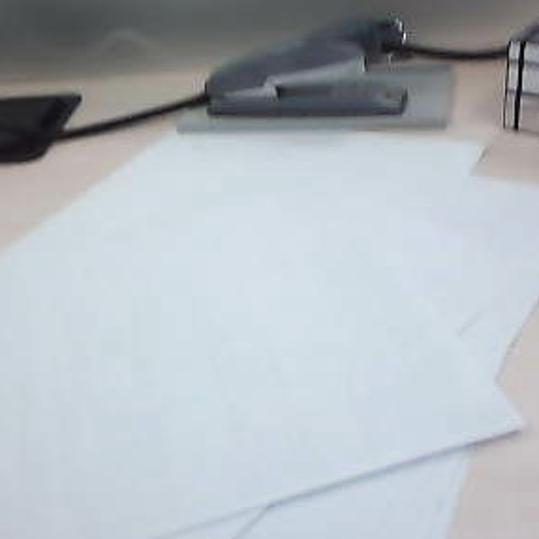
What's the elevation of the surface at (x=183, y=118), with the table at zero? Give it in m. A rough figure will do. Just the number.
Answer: 0.00
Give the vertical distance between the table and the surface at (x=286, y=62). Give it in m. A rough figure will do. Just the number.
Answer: 0.04
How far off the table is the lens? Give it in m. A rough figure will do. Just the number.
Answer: 0.24
